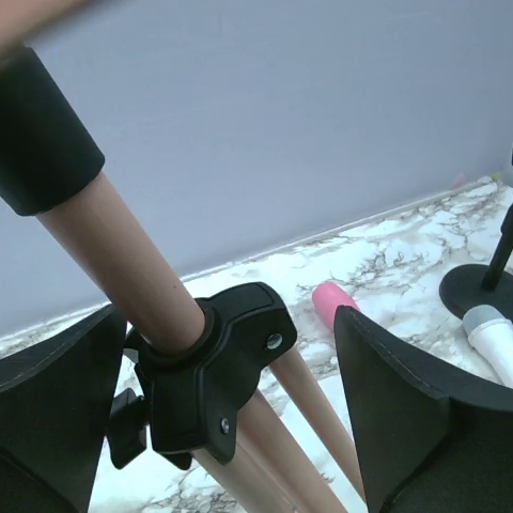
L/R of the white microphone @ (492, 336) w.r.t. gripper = Right.
